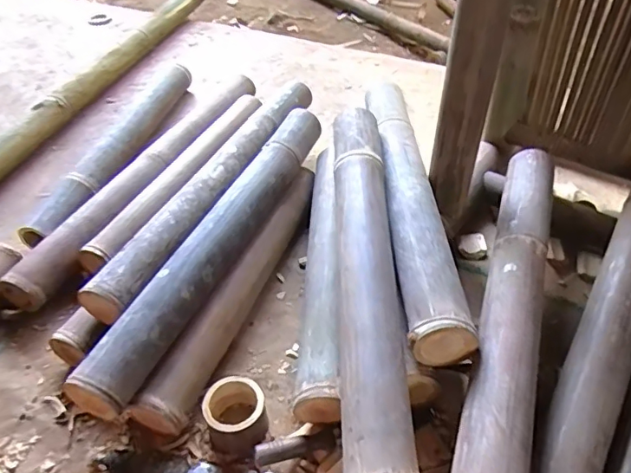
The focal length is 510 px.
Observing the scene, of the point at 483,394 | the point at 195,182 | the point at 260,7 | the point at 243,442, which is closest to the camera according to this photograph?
the point at 483,394

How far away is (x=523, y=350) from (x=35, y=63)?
147.2 cm

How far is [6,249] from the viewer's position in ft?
2.675

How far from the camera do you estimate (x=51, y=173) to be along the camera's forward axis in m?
1.051

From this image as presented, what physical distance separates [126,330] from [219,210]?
22.9cm

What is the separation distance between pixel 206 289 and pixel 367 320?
24.3 centimetres

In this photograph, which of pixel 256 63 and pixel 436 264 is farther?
pixel 256 63

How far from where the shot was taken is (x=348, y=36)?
200.3cm

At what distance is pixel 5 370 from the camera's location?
73.6 centimetres

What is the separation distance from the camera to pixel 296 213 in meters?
0.916

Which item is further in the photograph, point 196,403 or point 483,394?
point 196,403

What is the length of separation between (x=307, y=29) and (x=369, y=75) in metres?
0.845

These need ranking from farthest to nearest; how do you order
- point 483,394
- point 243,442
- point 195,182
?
point 195,182
point 243,442
point 483,394

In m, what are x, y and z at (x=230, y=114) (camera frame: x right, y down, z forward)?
(-0.182, -0.263, 1.100)

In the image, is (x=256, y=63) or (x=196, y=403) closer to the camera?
(x=196, y=403)

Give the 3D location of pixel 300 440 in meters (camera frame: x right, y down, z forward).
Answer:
(-0.018, 0.249, 0.622)

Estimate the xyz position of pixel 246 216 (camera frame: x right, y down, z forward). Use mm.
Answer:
(-107, -32, 793)

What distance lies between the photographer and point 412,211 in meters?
0.740

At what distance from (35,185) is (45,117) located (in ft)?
0.652

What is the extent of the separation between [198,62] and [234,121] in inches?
16.92

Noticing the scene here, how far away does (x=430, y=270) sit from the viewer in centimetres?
65.6

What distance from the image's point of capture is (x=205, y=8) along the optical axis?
2.136 meters

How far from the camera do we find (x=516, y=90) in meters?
0.896
